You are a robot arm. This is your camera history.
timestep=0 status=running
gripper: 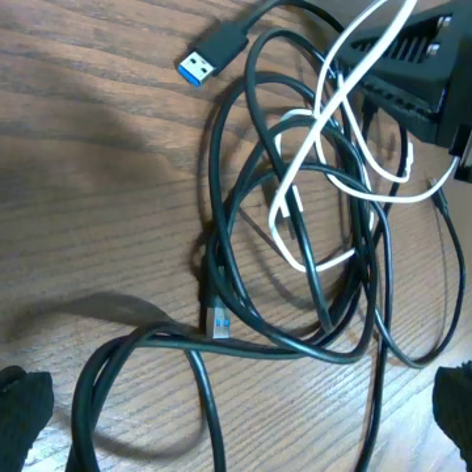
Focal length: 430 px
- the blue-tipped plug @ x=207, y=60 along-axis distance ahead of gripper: 0.13 m
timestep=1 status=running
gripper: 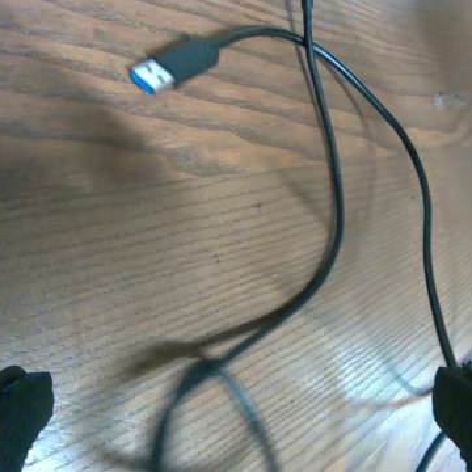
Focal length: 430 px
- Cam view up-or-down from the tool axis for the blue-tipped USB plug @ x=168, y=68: up
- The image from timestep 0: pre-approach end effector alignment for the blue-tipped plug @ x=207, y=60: 0.02 m to the left, 0.06 m up
